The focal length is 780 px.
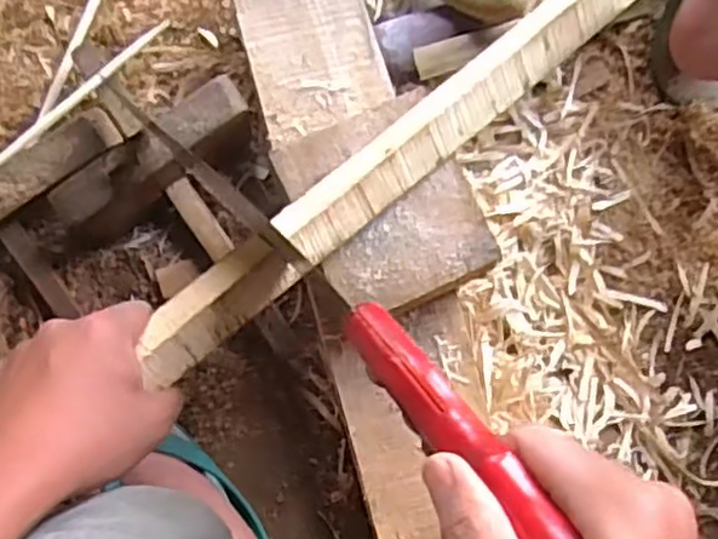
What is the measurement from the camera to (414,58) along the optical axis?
0.579 metres

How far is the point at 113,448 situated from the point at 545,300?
32.7 cm

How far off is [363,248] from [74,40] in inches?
11.83

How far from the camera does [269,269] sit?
0.437m

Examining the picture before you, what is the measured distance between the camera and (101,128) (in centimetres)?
56.8

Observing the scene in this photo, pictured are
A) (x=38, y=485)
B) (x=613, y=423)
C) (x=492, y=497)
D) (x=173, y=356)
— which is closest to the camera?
(x=492, y=497)

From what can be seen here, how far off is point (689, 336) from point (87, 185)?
450 mm

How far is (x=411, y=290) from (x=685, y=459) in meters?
0.280

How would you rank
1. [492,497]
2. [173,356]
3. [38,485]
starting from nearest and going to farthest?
[492,497]
[38,485]
[173,356]

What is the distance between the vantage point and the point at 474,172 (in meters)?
0.583

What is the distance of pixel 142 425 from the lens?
0.393m

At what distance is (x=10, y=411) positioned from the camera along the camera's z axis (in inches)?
14.27

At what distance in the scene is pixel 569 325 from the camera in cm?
56.7

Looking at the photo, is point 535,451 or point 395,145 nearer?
point 535,451

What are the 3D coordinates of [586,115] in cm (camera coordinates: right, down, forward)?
(16.5, -10.7, 58.4)

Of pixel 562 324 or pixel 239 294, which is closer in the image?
pixel 239 294

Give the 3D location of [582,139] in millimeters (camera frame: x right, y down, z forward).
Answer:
(163, -90, 581)

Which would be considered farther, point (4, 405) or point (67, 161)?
point (67, 161)

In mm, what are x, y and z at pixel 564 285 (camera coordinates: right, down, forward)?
(151, 14, 571)

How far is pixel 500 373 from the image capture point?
1.816ft

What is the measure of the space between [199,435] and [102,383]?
0.672ft

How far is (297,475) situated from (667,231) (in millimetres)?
332

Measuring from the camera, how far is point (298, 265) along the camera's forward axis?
443 millimetres
